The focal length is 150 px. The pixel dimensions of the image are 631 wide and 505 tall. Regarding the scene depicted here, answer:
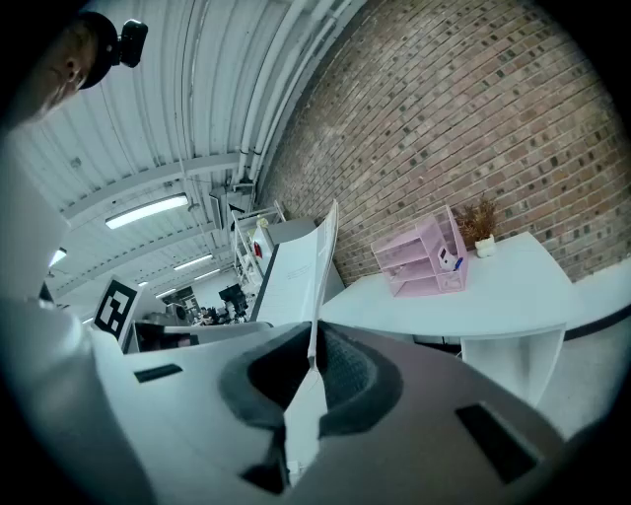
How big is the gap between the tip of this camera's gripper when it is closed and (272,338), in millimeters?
33

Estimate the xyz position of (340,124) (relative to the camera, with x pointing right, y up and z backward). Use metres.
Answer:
(0.197, 0.929, -0.920)

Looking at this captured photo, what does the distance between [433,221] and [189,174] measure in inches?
95.40

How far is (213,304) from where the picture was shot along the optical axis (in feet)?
13.951

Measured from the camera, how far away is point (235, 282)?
4.619 m

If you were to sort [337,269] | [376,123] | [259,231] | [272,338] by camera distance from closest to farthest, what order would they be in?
[272,338] < [376,123] < [259,231] < [337,269]

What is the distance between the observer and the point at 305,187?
148.5 cm

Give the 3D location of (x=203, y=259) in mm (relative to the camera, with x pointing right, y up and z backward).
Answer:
(-3066, -314, -3572)

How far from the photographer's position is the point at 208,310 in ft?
14.269

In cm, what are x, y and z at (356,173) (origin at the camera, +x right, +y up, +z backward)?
(30.5, 54.8, -99.2)

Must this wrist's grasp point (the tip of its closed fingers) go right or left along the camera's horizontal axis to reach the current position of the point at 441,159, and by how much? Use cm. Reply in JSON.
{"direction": "right", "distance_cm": 66.6}

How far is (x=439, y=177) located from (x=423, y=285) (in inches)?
22.56

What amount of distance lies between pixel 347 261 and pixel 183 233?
11.512 ft

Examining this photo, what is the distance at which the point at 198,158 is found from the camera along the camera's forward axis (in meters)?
1.461

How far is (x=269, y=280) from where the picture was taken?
0.185 meters

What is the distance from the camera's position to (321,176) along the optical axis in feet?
4.120

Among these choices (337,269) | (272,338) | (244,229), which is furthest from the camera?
(244,229)

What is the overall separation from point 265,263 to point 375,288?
95.0cm

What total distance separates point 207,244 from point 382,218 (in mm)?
4121

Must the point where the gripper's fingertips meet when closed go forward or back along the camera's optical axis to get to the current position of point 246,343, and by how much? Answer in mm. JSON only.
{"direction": "back", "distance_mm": 36}

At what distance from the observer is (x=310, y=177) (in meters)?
1.376

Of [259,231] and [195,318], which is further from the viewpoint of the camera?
[195,318]

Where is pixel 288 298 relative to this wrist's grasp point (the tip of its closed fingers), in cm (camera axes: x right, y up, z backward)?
(-2.1, -0.1, -4.8)

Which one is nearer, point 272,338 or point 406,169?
point 272,338

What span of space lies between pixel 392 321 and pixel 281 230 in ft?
3.419

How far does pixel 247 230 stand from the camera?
173.5cm

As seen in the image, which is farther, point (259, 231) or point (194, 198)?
point (194, 198)
